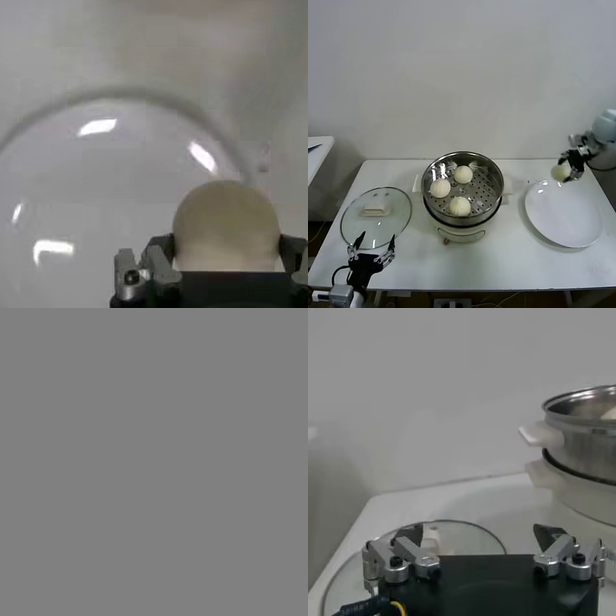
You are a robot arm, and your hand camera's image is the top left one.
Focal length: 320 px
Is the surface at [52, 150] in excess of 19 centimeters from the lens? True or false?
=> True.
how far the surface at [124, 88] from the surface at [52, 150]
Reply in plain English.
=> Taking depth into account, the surface at [124, 88] and the surface at [52, 150] are 11.4 centimeters apart.
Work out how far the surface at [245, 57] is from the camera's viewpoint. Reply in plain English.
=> The surface at [245, 57] lies at roughly 42.9 centimeters from the camera.
